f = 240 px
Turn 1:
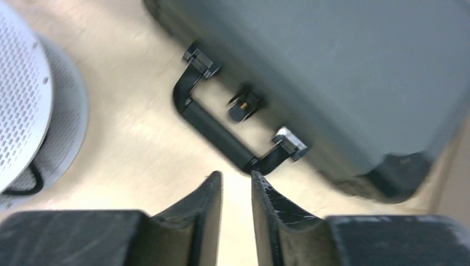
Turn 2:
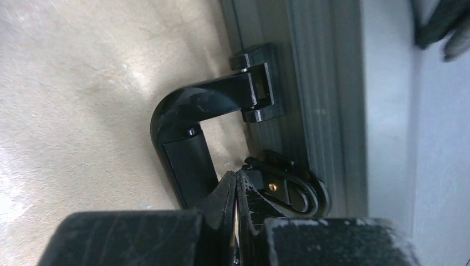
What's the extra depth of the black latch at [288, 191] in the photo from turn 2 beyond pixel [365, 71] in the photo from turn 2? Around 0.052 m
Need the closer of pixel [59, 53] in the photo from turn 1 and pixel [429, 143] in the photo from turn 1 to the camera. Pixel [429, 143] in the photo from turn 1
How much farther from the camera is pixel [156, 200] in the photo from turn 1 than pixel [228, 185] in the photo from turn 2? 0.142 m
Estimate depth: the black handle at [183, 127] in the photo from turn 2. Around 0.122 m
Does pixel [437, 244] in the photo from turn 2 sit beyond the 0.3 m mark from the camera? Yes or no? No
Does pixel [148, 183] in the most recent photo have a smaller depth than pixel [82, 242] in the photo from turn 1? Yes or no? No
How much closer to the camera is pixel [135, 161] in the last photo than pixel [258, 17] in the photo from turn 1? 0.058 m
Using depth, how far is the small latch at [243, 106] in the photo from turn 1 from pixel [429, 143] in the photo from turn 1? Around 0.167 m
